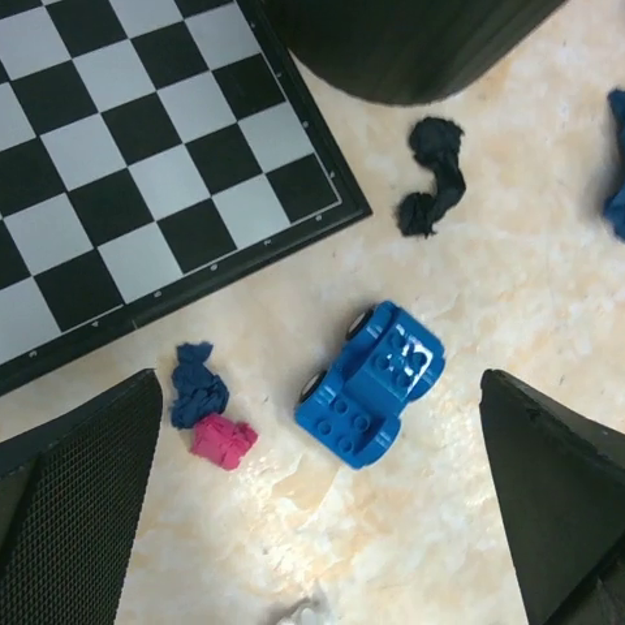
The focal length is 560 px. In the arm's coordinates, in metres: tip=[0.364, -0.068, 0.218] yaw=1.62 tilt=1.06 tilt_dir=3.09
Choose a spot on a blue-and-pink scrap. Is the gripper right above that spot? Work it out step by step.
Blue-and-pink scrap: at (206, 414)
Spot straight below the gripper: (260, 402)
Error right in the image ≈ -0.032 m
Error up in the image ≈ -0.007 m
Image right, in the arm's axes = (cos(yaw), sin(yaw)) = (cos(1.62), sin(1.62)) = (-0.049, 0.999)
Image up, in the arm's axes = (-sin(yaw), cos(yaw)) = (-0.999, -0.049)
Move = error right × image right + error up × image up = -0.032 × (-0.049, 0.999) + (-0.007) × (-0.999, -0.049) = (0.009, -0.032) m
Target = tip + move = (0.364, -0.068) + (0.009, -0.032) = (0.373, -0.100) m
Length of the move = √(0.009² + (-0.032)²) = 0.033 m
Lined up (within 0.02 m)? 0.033 ≥ 0.02, so no
